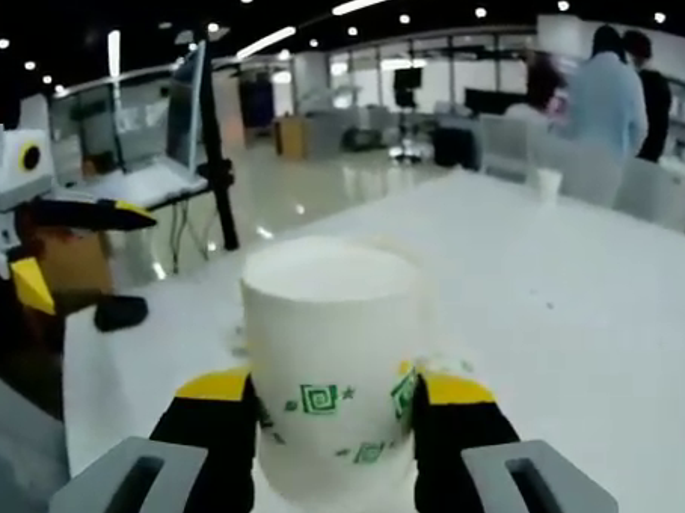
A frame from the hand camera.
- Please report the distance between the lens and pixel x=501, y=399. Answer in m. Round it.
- About 0.27 meters
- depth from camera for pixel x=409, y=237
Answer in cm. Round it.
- About 61 centimeters
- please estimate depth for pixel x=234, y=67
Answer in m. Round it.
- About 5.39 meters
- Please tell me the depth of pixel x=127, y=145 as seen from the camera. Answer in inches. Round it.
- About 200 inches
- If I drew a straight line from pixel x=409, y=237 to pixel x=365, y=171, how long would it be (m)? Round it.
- About 4.25 meters
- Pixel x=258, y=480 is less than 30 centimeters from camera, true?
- Yes
